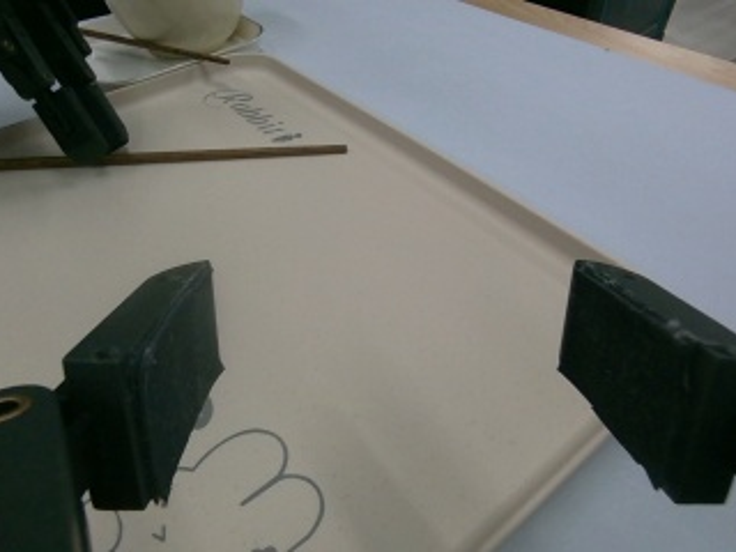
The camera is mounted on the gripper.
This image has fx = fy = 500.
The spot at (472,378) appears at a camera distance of 7.8 inches.
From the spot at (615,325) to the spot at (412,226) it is 7.0 inches.
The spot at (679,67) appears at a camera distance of 16.3 inches.
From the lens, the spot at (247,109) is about 14.2 inches away.
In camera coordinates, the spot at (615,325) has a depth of 3.5 inches.
